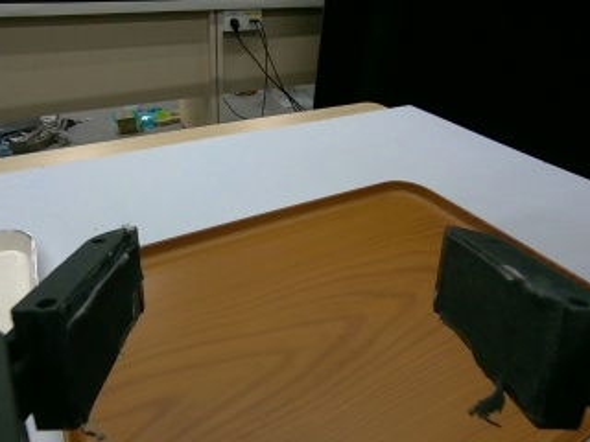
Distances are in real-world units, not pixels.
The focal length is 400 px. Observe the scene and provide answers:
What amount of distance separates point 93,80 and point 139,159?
50.38 inches

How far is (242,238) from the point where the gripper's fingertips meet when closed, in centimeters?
25.7

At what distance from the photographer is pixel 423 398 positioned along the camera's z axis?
0.248 meters

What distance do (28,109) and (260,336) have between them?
5.370ft

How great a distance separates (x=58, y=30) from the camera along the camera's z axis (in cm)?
137.1

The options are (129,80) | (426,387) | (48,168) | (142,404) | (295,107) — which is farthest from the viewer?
(295,107)

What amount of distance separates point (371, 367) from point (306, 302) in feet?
0.219

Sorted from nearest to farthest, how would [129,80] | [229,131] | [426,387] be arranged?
[426,387], [229,131], [129,80]

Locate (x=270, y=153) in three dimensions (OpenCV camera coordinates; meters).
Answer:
(-0.035, -0.090, 0.535)

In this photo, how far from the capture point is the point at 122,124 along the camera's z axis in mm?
2368

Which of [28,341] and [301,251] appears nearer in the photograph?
[28,341]

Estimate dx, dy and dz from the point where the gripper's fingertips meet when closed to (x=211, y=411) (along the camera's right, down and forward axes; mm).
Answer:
(-48, 103, 113)

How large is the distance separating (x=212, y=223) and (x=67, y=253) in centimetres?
13.4

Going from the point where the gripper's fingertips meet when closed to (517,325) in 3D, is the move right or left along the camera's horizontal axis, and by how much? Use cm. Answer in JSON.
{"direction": "right", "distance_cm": 3.6}

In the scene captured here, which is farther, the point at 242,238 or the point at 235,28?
the point at 235,28

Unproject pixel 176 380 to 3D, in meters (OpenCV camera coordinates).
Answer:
(-0.074, 0.099, 0.241)

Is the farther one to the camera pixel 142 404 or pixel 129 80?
pixel 129 80

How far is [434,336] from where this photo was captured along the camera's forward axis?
0.290 m

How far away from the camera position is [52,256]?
32.8 centimetres

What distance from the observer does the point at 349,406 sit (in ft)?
0.785

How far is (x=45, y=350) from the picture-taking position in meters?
0.063

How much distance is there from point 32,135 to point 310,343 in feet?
7.674

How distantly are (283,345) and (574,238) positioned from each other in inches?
12.51

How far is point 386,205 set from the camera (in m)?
0.434

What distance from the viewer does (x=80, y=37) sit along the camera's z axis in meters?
1.417

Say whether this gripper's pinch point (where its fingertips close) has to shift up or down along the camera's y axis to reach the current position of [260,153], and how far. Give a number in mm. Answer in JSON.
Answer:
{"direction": "up", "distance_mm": 97}

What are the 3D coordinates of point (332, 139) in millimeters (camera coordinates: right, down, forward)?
(53, -119, 589)
